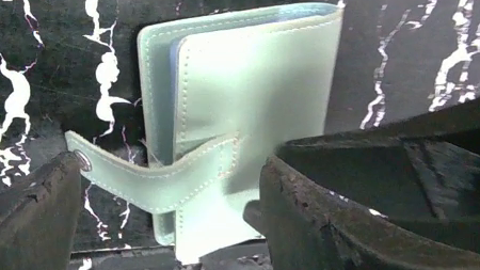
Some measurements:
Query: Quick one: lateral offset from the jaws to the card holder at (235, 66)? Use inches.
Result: right 1.0 inches
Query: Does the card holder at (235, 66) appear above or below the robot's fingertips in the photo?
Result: above
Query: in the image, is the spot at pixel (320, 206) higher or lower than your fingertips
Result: lower
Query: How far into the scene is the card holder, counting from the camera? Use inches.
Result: 6.6 inches
